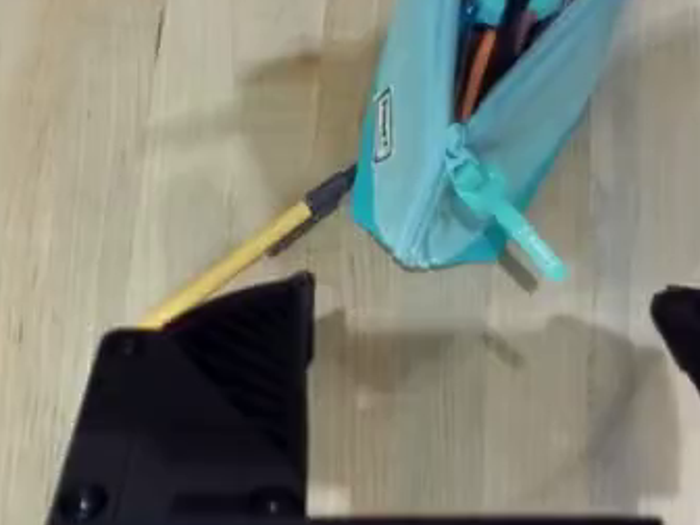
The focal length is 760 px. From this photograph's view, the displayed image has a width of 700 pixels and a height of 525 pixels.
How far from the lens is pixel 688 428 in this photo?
0.353 metres

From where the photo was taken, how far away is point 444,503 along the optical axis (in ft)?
1.167

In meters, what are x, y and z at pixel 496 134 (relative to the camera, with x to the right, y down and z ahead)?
(0.058, -0.051, 0.302)

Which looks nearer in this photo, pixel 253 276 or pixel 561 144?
pixel 561 144

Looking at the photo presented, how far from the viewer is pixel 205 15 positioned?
0.410 meters

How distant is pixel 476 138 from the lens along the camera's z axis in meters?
0.295

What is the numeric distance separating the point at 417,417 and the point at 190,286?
129mm

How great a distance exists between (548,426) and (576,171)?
0.124m

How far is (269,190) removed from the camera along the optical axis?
39.0cm

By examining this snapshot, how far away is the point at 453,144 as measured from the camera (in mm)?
293

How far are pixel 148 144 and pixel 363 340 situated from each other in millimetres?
155

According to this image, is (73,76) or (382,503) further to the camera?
(73,76)

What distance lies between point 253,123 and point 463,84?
0.362ft

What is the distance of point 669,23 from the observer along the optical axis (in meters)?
0.389

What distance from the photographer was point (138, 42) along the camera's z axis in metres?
0.411

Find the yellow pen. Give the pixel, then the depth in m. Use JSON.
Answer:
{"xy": [248, 248], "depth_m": 0.378}

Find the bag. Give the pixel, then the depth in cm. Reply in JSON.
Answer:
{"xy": [519, 71], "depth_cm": 29.4}

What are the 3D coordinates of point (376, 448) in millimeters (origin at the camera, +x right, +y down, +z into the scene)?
(12, 89, 362)
